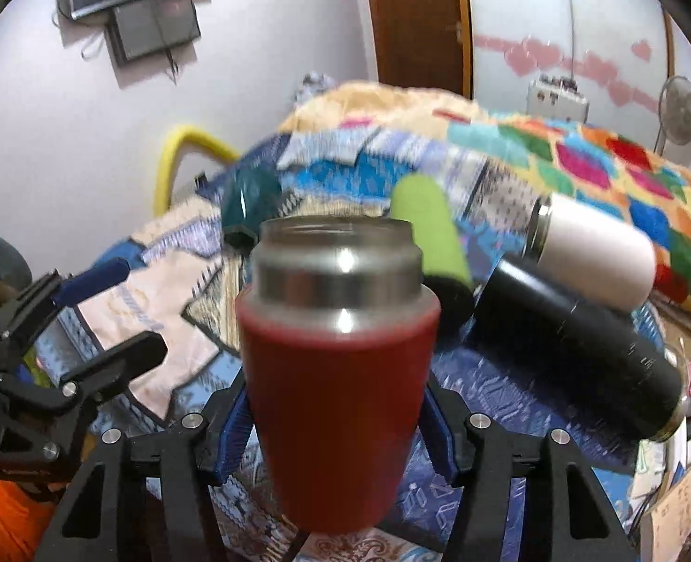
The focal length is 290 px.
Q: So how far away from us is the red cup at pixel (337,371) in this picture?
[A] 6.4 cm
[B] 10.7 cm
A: [A] 6.4 cm
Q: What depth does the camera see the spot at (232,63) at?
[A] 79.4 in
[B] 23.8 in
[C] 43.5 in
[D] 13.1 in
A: [C] 43.5 in
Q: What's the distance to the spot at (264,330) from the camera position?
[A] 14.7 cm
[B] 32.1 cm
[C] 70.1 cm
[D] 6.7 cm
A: [D] 6.7 cm
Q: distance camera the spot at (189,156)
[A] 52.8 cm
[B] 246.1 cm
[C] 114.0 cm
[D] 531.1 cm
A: [C] 114.0 cm
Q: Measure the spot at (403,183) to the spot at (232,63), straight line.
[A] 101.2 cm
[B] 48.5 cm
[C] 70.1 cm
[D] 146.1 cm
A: [D] 146.1 cm
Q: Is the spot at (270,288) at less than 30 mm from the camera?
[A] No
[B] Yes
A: [A] No
